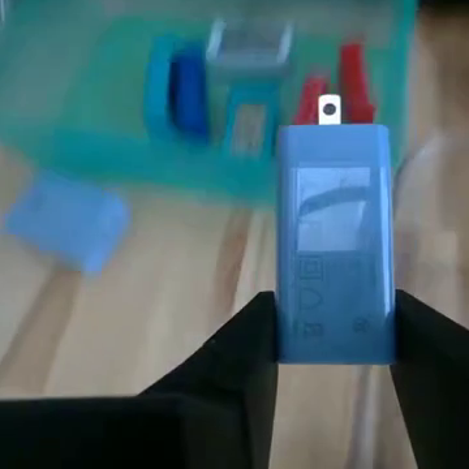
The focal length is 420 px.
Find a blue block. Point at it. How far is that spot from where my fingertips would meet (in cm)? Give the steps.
Where the fingertips would meet: pixel (337, 306), depth ≈ 10.9 cm
Blue block: pixel (68, 216), depth ≈ 24.1 cm
Forward = object depth − fingertip depth = 24.1 − 10.9 = 13.2 cm
Right of the fingertips ≈ -14.1 cm
Down from the fingertips ≈ -2.9 cm
Total distance = √(forward² + right² + down²) = √(13.2² + (-14.1)² + (-2.9)²) = 19.5 cm
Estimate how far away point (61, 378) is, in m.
0.229
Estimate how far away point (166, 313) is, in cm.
24.4
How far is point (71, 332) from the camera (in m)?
0.239
